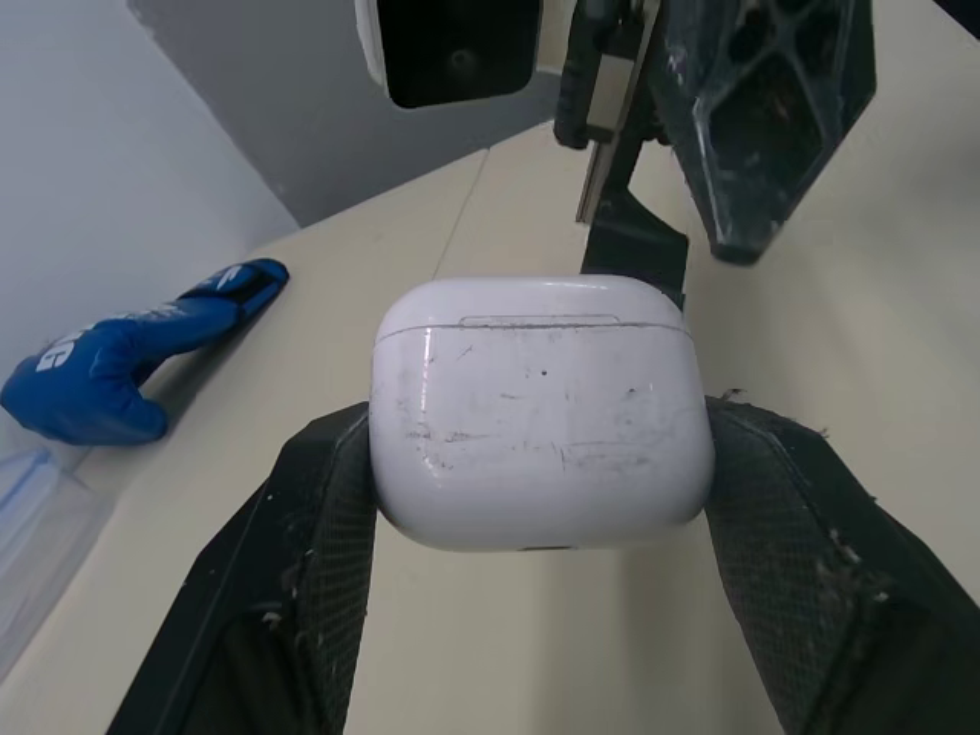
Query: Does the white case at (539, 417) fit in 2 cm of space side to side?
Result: no
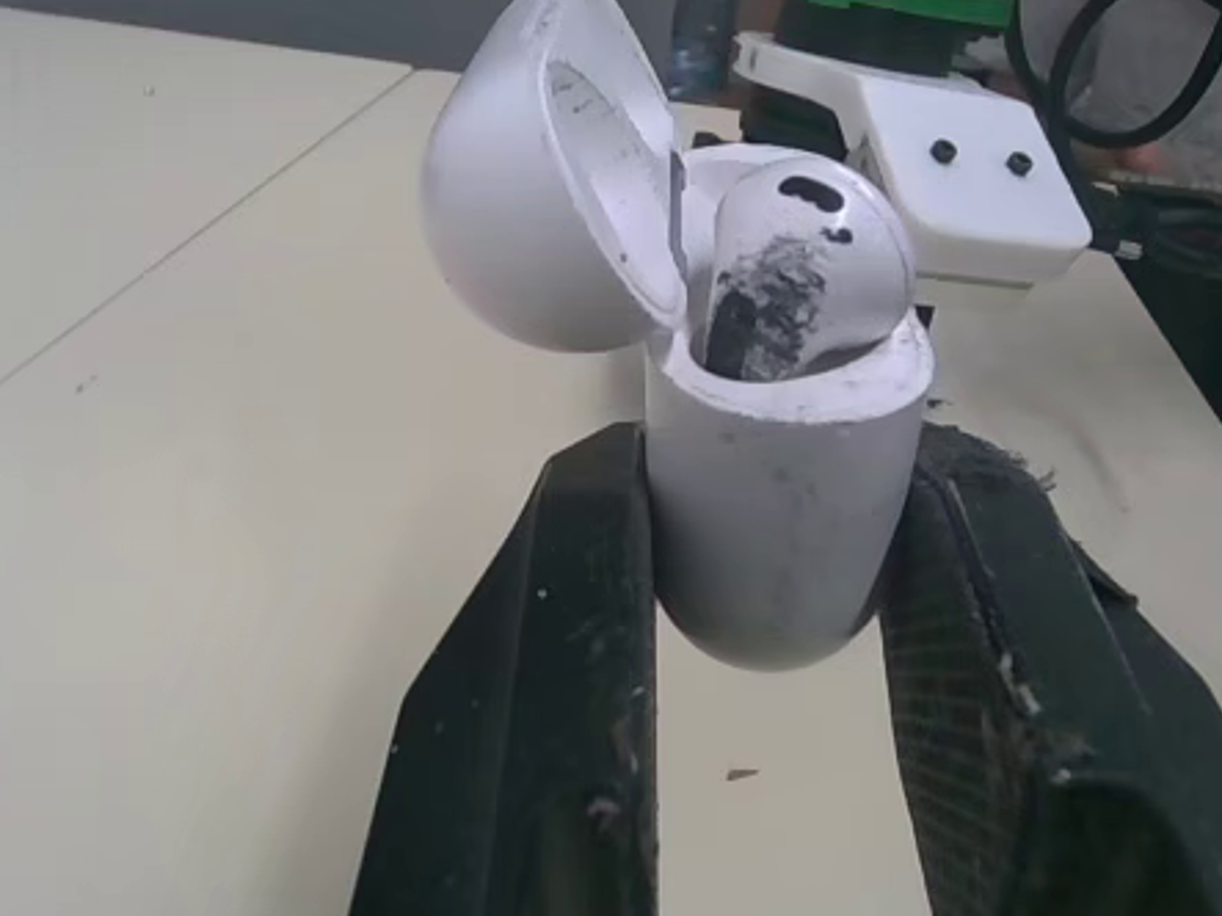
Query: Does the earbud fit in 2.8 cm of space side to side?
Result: yes
